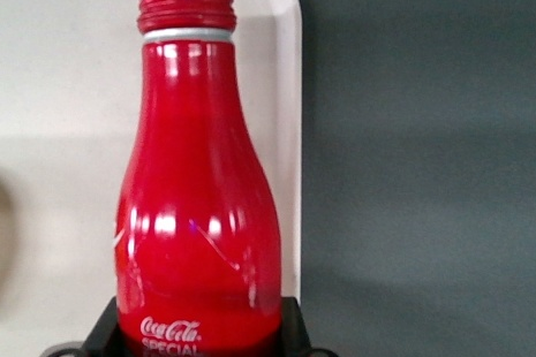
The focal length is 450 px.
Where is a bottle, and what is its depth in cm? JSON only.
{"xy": [196, 243], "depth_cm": 11.4}
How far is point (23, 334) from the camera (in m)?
0.205
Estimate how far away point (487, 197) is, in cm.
18.0
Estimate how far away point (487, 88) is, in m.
0.175
